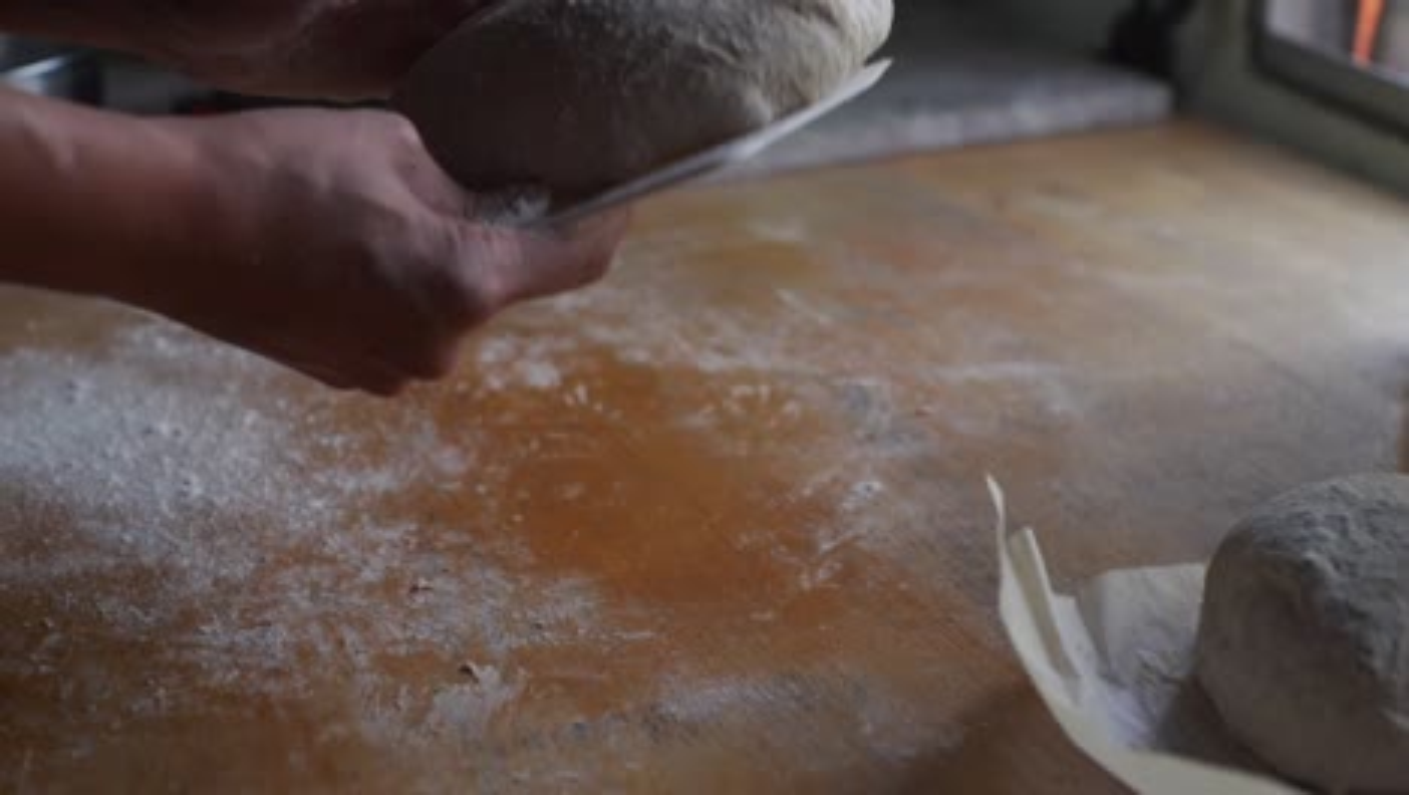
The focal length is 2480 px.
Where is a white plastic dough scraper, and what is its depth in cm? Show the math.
Position in the image: (712, 155)
Edge pixels: (522, 224), (889, 67)
Apparent size = √((889 − 522)² + (224 − 67)²) = 399 px
Real size ≈ 16.0 cm
Distance from the camera = focal length × real size / apparent size = 2480 × 16.0 / 399 = 99.4 cm
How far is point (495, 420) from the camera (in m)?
1.29
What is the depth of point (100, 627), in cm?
109.5
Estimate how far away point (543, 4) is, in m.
1.07
